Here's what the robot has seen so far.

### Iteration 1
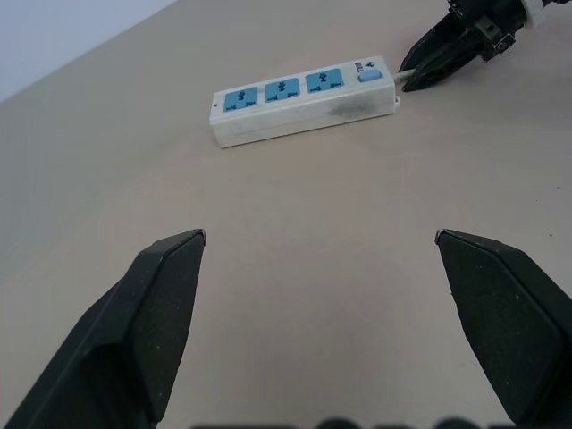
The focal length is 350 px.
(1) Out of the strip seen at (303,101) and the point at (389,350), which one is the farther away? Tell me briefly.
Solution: The strip seen at (303,101), by depth.

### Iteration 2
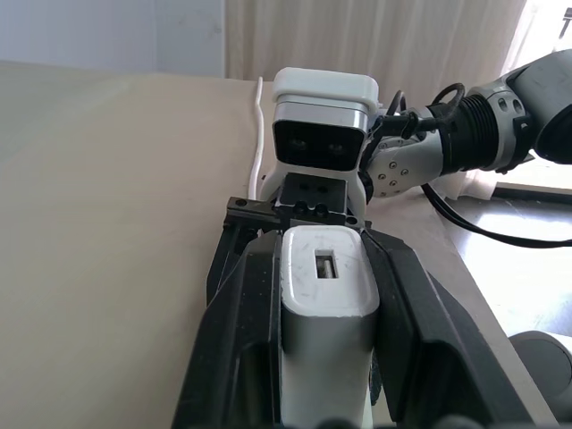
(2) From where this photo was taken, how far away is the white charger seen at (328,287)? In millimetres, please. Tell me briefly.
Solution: I'd estimate 78 mm.
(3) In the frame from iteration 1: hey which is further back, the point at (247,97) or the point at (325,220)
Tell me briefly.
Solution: The point at (247,97), by depth.
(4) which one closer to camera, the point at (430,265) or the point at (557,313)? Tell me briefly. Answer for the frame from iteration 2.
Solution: I'd say the point at (430,265).
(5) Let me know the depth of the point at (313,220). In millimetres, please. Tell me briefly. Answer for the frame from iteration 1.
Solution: Maybe 268 mm.
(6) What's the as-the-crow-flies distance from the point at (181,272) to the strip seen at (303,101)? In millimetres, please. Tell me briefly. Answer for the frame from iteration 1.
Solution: 266 mm or so.
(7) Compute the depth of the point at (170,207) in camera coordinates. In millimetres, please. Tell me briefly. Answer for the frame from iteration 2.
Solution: 282 mm.
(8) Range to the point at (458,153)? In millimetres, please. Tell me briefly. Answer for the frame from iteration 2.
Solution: I'd say 258 mm.
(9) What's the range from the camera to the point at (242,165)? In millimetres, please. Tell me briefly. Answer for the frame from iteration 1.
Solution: Close to 326 mm.
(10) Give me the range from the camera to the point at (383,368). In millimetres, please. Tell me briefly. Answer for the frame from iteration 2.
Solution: Roughly 74 mm.
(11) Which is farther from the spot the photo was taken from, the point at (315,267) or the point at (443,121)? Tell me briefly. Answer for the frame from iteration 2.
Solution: I'd go with the point at (443,121).
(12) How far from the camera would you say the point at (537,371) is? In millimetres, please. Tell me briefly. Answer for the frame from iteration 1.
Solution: The camera is 63 mm from the point at (537,371).
